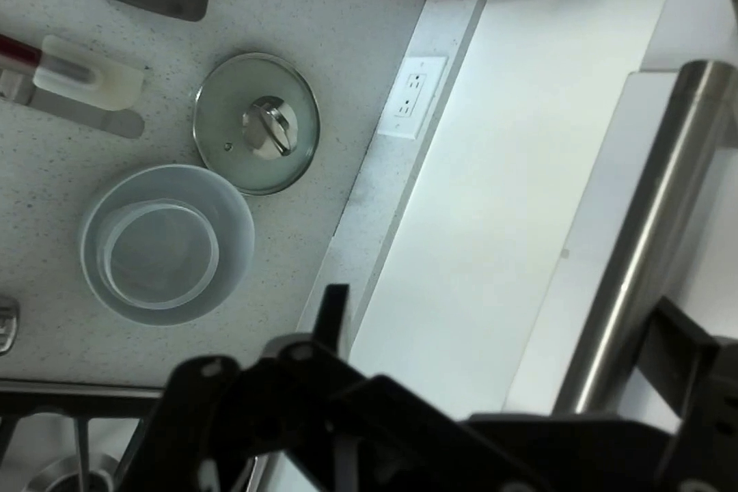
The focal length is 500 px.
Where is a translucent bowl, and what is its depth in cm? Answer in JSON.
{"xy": [234, 247], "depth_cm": 59.2}
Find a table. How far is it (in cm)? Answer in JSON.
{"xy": [30, 225], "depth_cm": 49.6}
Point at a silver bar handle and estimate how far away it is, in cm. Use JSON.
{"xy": [637, 252], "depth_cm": 13.9}
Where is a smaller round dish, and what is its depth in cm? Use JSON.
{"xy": [163, 252], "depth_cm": 55.1}
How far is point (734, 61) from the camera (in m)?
0.170
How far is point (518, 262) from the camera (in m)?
0.578
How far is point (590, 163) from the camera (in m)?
0.548
